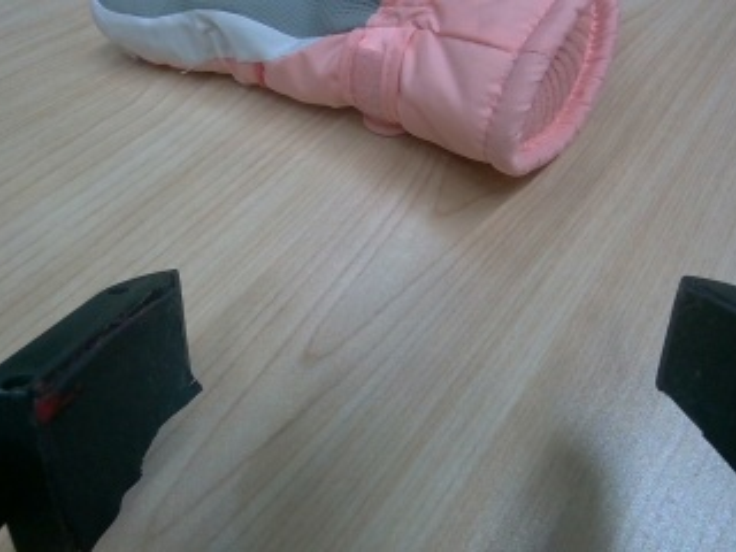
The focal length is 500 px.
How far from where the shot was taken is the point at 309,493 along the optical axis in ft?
0.353

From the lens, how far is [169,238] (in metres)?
0.152

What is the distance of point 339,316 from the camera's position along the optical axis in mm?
133

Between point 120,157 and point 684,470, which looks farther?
point 120,157

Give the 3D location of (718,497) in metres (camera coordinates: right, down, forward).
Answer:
(0.073, 0.046, 0.102)

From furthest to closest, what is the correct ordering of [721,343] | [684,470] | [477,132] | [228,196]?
[228,196] → [477,132] → [684,470] → [721,343]

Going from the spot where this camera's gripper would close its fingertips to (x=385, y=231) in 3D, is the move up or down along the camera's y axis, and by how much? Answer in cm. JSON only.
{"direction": "up", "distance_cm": 2.1}

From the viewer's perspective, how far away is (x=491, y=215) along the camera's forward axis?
150 millimetres

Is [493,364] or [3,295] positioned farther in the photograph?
[3,295]

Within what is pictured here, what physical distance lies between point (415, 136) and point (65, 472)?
0.142m

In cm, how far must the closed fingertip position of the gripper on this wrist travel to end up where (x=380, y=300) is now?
2.3

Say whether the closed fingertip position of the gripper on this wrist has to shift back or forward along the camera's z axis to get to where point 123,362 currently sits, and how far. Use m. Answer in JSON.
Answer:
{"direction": "back", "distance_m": 0.040}

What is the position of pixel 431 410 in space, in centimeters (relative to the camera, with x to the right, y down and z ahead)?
(1.5, 3.1, 11.6)

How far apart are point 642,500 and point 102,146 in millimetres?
195

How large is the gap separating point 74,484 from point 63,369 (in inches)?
0.58

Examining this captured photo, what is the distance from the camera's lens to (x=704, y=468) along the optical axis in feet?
0.344

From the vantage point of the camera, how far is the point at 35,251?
0.152m

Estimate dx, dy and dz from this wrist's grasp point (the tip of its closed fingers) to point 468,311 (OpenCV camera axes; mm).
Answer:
(15, 2, 18)

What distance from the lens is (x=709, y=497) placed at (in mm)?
102

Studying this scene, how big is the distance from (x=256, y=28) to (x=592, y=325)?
0.144 m

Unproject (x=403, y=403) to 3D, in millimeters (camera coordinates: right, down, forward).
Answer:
(8, 30, 118)

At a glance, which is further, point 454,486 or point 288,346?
point 288,346

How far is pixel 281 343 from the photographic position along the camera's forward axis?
12.9cm

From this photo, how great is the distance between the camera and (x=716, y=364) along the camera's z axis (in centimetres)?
7.5

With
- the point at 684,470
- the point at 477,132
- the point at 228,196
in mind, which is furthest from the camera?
the point at 228,196

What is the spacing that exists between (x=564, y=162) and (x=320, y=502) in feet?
0.412

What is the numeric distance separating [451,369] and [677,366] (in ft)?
0.165
